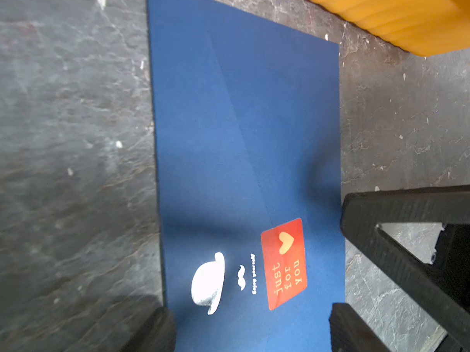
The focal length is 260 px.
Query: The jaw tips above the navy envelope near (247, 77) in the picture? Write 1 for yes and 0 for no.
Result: 0
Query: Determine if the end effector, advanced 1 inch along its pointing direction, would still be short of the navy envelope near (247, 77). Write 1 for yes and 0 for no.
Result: 1
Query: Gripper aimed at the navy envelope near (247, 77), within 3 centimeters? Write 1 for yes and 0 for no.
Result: 0
